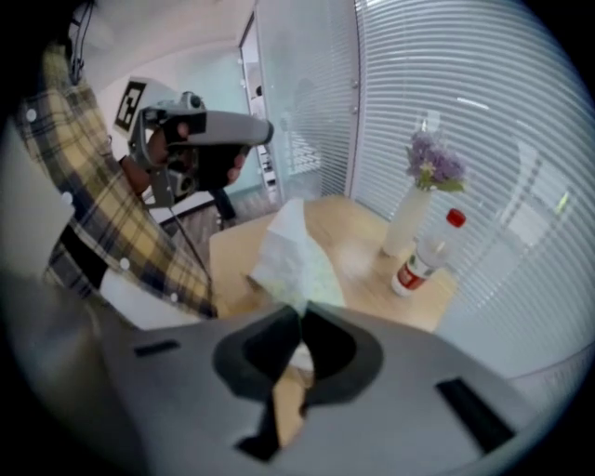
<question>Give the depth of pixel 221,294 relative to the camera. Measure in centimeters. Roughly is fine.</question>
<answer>31 centimetres.</answer>
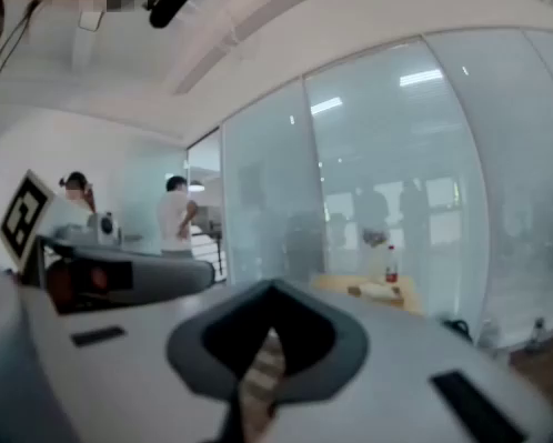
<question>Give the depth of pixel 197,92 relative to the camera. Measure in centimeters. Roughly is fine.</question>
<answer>200 centimetres.</answer>
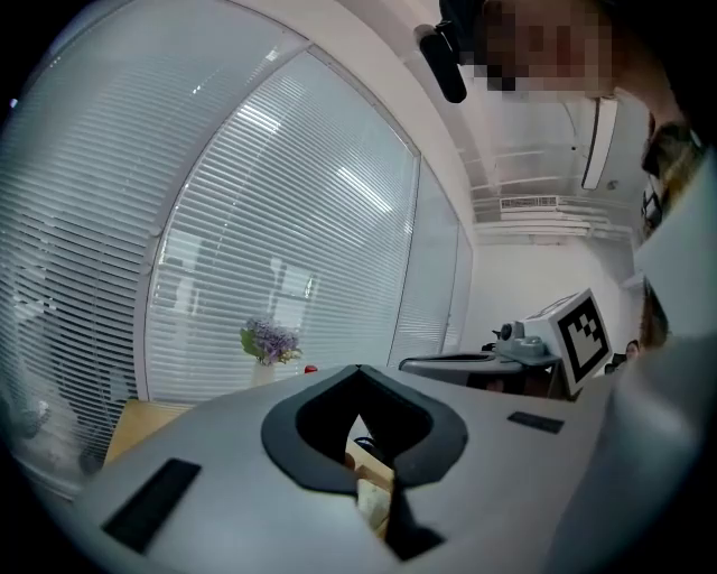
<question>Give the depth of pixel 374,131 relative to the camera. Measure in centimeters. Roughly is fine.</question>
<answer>70 centimetres.</answer>
